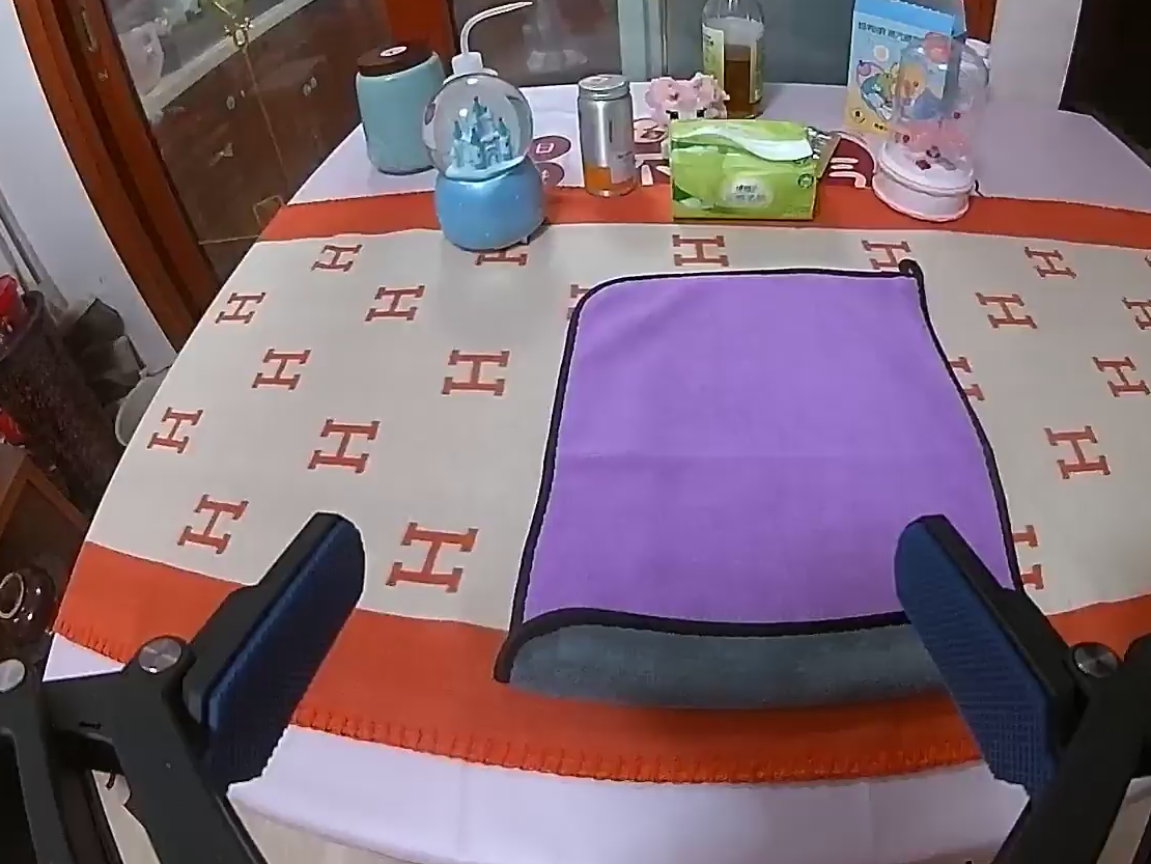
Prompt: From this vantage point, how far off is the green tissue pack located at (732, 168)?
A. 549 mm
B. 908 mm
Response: A

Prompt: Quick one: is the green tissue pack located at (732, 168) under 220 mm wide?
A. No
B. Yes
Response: B

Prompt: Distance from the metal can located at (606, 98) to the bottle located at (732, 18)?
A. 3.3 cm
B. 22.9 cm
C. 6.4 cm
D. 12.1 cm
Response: B

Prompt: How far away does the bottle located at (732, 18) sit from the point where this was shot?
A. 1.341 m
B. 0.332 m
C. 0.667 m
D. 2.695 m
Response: C

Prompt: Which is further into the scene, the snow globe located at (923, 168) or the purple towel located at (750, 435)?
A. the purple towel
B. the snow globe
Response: B

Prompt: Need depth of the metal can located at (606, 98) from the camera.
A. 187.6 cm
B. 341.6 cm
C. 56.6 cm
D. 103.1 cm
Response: C

